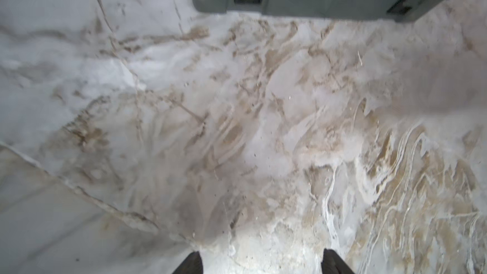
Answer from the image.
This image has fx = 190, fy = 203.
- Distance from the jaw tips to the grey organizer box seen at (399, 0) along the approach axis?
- 0.196 m
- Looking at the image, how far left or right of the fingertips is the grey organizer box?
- 0.152 m to the right
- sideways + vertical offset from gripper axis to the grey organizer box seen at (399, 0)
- 0.152 m to the right, then 0.137 m up
